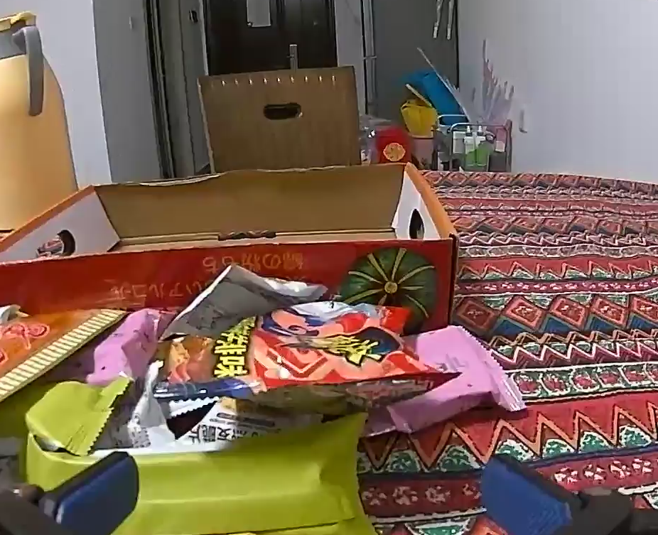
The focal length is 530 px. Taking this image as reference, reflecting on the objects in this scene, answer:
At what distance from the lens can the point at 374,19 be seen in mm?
2882

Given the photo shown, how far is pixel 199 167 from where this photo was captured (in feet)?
14.815

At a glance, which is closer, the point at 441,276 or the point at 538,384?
the point at 538,384

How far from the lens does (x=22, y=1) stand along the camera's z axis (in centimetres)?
237.9

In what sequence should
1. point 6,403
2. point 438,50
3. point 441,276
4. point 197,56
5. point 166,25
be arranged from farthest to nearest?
1. point 197,56
2. point 166,25
3. point 438,50
4. point 441,276
5. point 6,403

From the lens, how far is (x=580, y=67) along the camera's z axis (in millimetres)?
1346

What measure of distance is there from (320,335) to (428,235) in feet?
0.501

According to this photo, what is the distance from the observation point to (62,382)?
0.719 feet

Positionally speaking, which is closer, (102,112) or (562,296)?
(562,296)

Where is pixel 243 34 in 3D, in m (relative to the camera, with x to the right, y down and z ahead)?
(-0.775, -2.199, 4.573)

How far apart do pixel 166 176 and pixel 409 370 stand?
12.609 ft

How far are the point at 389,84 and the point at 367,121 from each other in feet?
3.025

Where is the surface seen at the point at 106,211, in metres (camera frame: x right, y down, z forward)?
(-0.233, -0.064, 0.523)

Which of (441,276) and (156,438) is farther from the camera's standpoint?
(441,276)

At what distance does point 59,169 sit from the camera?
2.226 feet

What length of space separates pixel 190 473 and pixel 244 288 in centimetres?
10.9

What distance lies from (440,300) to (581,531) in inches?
9.45

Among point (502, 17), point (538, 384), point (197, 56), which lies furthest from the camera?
point (197, 56)

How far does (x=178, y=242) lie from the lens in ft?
1.737

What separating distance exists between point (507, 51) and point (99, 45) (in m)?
2.093

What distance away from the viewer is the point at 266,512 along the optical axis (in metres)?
0.167

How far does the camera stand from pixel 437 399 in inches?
9.50

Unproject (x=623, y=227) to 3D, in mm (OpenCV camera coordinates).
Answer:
(340, -56, 546)
